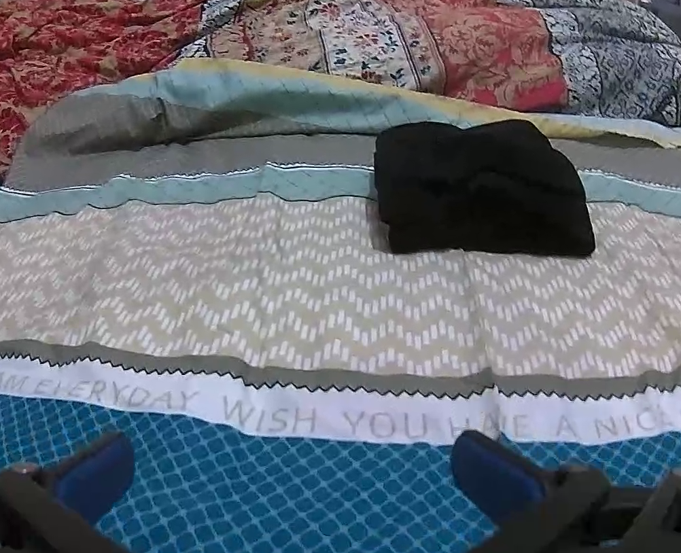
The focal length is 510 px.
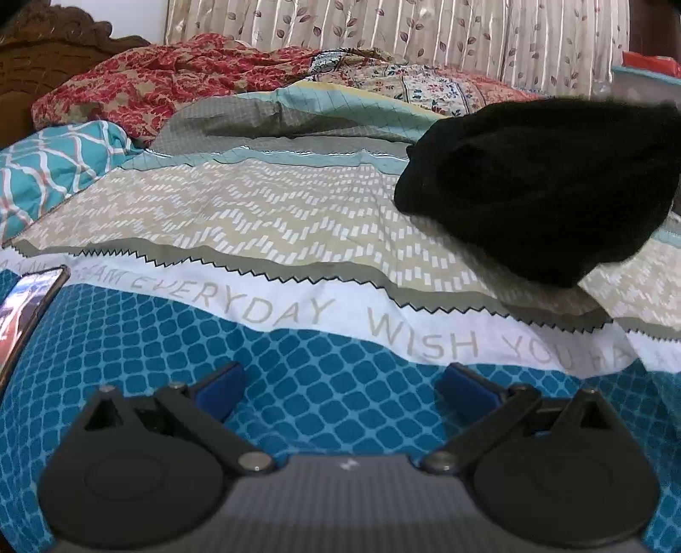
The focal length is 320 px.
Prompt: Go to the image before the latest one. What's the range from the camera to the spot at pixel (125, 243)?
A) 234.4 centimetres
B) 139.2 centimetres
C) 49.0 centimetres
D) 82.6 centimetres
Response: C

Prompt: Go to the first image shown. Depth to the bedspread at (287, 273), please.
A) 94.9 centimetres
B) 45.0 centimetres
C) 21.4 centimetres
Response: B

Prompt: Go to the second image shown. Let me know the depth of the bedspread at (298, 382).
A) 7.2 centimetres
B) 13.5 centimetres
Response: B

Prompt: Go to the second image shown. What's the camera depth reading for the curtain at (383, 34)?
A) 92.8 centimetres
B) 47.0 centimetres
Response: A

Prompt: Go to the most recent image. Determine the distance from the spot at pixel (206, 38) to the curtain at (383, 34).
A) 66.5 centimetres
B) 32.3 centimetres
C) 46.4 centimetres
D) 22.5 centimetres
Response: A

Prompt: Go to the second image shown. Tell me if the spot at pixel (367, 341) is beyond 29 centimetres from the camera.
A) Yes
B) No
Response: B

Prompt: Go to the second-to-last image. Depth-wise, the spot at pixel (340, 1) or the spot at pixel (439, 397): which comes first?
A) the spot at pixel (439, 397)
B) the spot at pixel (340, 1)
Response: A

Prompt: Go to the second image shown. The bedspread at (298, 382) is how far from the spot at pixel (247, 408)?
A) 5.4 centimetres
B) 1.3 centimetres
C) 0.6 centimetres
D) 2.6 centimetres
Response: D

